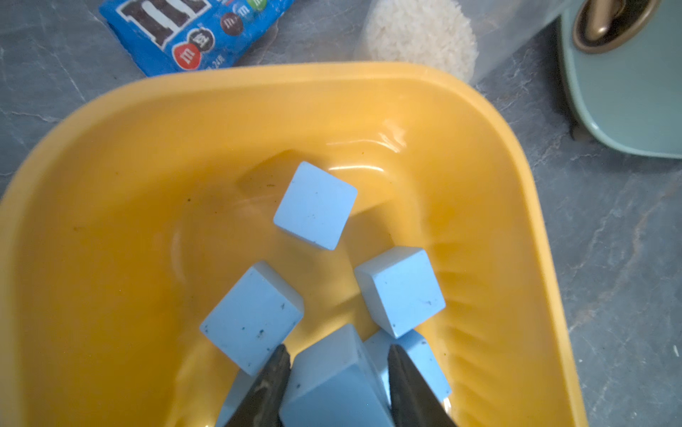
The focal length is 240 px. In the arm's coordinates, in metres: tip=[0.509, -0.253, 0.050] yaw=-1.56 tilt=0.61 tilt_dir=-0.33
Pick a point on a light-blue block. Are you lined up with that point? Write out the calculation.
Light-blue block: at (313, 211)
Where the gripper would land, going straight down: (339, 350)
Offset right in the picture ~ -0.009 m
Offset up in the picture ~ 0.052 m
Picture right, in the arm's axes = (cos(yaw), sin(yaw)) = (cos(-1.56), sin(-1.56)) = (0.011, -1.000)
Picture up, in the arm's axes = (-sin(yaw), cos(yaw)) = (1.000, 0.011)
Move = offset right * picture right + offset up * picture up = -0.009 * (0.011, -1.000) + 0.052 * (1.000, 0.011) = (0.052, 0.010) m
Target = tip + move = (0.509, -0.253) + (0.052, 0.010) = (0.561, -0.243) m
Distance to move = sqrt(0.052**2 + 0.010**2) = 0.053 m
Lined up (within 0.02 m)? 0.053 >= 0.02, so no
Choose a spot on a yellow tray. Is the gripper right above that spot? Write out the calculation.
Yellow tray: at (143, 196)
Where the gripper would land, going straight down: (339, 350)
Offset right in the picture ~ -0.076 m
Offset up in the picture ~ 0.057 m
Picture right, in the arm's axes = (cos(yaw), sin(yaw)) = (cos(-1.56), sin(-1.56)) = (0.011, -1.000)
Picture up, in the arm's axes = (-sin(yaw), cos(yaw)) = (1.000, 0.011)
Move = offset right * picture right + offset up * picture up = -0.076 * (0.011, -1.000) + 0.057 * (1.000, 0.011) = (0.056, 0.077) m
Target = tip + move = (0.509, -0.253) + (0.056, 0.077) = (0.565, -0.176) m
Distance to move = sqrt(0.056**2 + 0.077**2) = 0.095 m
Lined up (within 0.02 m)? 0.095 >= 0.02, so no
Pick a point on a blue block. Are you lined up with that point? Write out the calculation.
Blue block: at (396, 278)
Where the gripper would land, going straight down: (339, 350)
Offset right in the picture ~ 0.028 m
Offset up in the picture ~ 0.025 m
Picture right, in the arm's axes = (cos(yaw), sin(yaw)) = (cos(-1.56), sin(-1.56)) = (0.011, -1.000)
Picture up, in the arm's axes = (-sin(yaw), cos(yaw)) = (1.000, 0.011)
Move = offset right * picture right + offset up * picture up = 0.028 * (0.011, -1.000) + 0.025 * (1.000, 0.011) = (0.025, -0.028) m
Target = tip + move = (0.509, -0.253) + (0.025, -0.028) = (0.534, -0.281) m
Distance to move = sqrt(0.025**2 + (-0.028)**2) = 0.038 m
Lined up (within 0.02 m)? 0.038 >= 0.02, so no
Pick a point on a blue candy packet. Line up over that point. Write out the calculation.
Blue candy packet: at (176, 36)
Where the gripper would land, going straight down: (339, 350)
Offset right in the picture ~ -0.077 m
Offset up in the picture ~ 0.135 m
Picture right, in the arm's axes = (cos(yaw), sin(yaw)) = (cos(-1.56), sin(-1.56)) = (0.011, -1.000)
Picture up, in the arm's axes = (-sin(yaw), cos(yaw)) = (1.000, 0.011)
Move = offset right * picture right + offset up * picture up = -0.077 * (0.011, -1.000) + 0.135 * (1.000, 0.011) = (0.134, 0.078) m
Target = tip + move = (0.509, -0.253) + (0.134, 0.078) = (0.643, -0.175) m
Distance to move = sqrt(0.134**2 + 0.078**2) = 0.155 m
Lined up before the move (within 0.02 m)? 0.155 >= 0.02, so no
